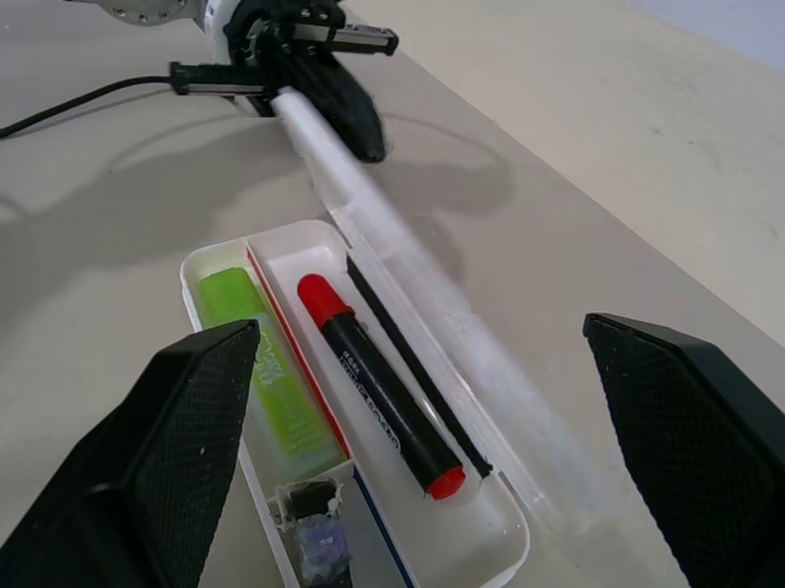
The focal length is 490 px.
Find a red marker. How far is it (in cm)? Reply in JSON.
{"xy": [374, 399], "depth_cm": 21.1}
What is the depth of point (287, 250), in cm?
27.3
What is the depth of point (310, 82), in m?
0.23
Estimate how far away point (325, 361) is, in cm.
23.4
